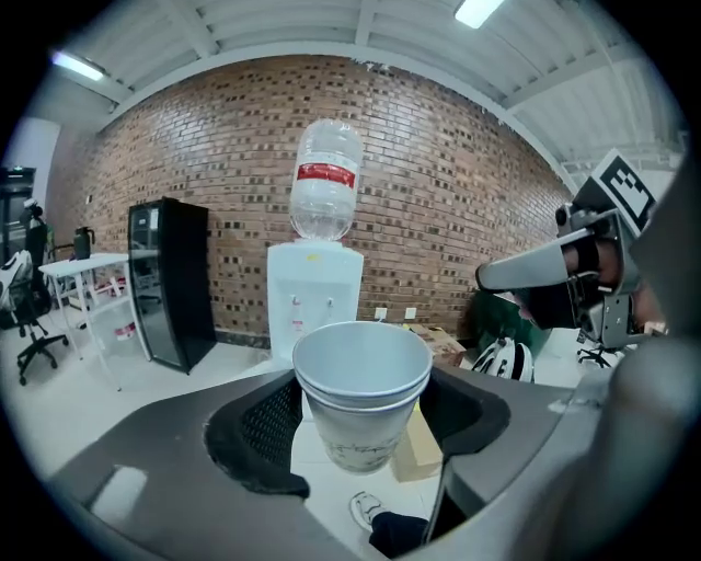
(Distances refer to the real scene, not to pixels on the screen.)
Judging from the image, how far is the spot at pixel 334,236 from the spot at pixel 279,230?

57.7 cm

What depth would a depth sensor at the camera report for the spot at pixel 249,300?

104.3 cm

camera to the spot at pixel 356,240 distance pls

104.0 cm

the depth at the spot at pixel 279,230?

96.2 cm

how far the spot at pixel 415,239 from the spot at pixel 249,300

123.7 cm

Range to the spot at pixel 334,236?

57.3 cm

